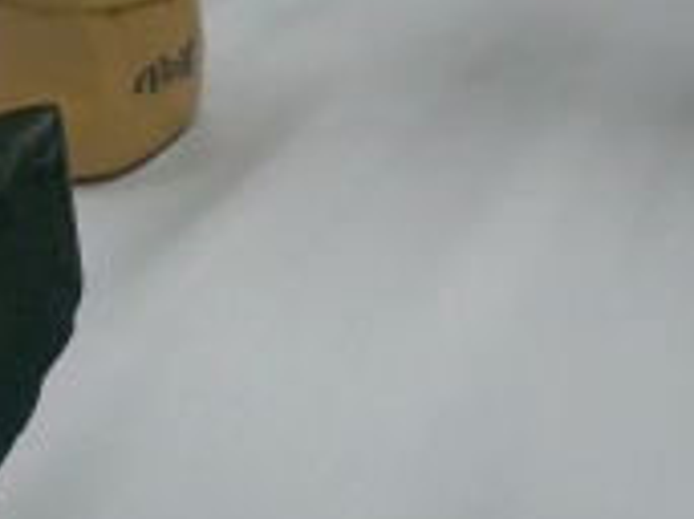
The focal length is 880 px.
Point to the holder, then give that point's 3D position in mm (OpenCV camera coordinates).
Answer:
(83, 26), at (-78, -69, 256)

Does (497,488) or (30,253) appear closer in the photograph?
(30,253)

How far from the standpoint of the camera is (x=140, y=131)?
28.5cm

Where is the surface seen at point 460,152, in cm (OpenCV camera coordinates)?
(4.3, -4.1, 32.9)

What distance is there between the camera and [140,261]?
262mm

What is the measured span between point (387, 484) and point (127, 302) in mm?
90

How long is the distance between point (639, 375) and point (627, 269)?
4.8 cm

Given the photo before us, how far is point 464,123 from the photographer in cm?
34.7

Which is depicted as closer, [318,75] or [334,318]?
[334,318]

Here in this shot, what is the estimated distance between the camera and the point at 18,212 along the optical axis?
0.09 m

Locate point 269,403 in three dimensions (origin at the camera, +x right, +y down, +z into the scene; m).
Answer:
(-0.019, 0.036, 0.224)

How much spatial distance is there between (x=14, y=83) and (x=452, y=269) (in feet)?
0.48

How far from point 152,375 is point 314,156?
0.12 m

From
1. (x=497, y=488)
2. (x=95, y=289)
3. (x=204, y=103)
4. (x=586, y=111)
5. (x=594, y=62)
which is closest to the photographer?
(x=497, y=488)

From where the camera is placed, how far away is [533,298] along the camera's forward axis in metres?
0.27

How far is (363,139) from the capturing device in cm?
32.9

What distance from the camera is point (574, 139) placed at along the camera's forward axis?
346 mm

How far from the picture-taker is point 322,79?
36.6cm
